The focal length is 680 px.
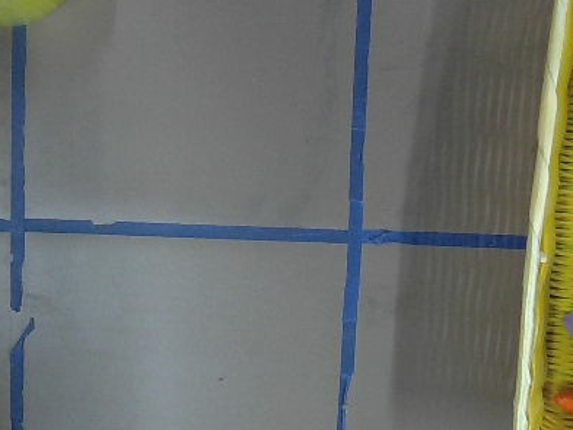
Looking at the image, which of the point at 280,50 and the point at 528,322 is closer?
the point at 528,322

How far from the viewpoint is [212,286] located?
0.49 meters

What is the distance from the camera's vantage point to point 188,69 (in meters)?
0.48

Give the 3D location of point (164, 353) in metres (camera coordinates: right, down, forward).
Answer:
(-0.090, 0.101, 0.489)

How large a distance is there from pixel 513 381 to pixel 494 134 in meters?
0.18

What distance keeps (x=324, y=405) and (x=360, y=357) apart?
0.147 ft

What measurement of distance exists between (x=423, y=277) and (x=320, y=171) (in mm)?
107

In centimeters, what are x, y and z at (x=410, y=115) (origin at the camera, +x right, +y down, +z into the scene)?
(8.7, -6.9, 48.0)

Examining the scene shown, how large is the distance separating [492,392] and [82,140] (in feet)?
1.14

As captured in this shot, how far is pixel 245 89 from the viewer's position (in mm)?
479

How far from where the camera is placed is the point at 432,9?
47.6 centimetres

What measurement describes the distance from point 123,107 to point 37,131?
0.06m

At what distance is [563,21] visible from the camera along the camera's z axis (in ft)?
1.35

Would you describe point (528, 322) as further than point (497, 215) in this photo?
No

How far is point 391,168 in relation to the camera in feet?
1.58

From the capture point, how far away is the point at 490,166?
18.98 inches

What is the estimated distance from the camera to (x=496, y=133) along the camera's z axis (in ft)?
1.58

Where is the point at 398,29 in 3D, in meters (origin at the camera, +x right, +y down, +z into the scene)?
(0.078, -0.128, 0.477)

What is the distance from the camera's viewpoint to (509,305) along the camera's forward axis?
487mm

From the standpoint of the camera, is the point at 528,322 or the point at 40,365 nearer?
the point at 528,322

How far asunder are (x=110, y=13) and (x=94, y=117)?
0.07 metres
